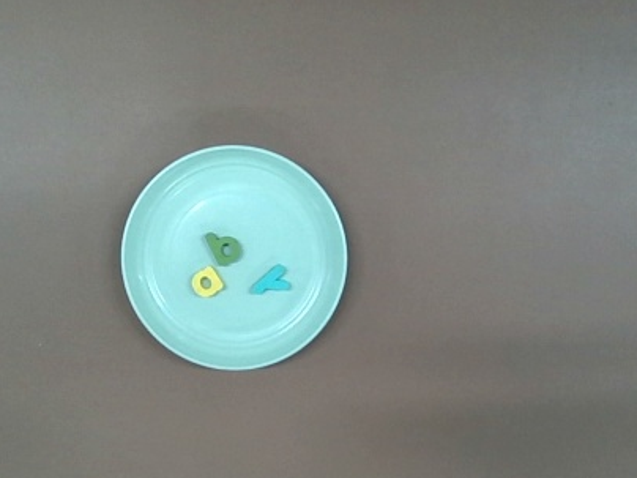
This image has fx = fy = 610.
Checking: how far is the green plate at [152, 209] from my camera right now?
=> 21.1 inches
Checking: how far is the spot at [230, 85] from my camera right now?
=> 21.8 inches
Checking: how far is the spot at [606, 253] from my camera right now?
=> 23.2 inches
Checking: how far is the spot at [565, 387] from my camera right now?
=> 23.3 inches
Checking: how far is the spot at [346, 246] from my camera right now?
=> 21.4 inches
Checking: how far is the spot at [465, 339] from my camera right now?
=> 22.9 inches
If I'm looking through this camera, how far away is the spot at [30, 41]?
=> 21.1 inches
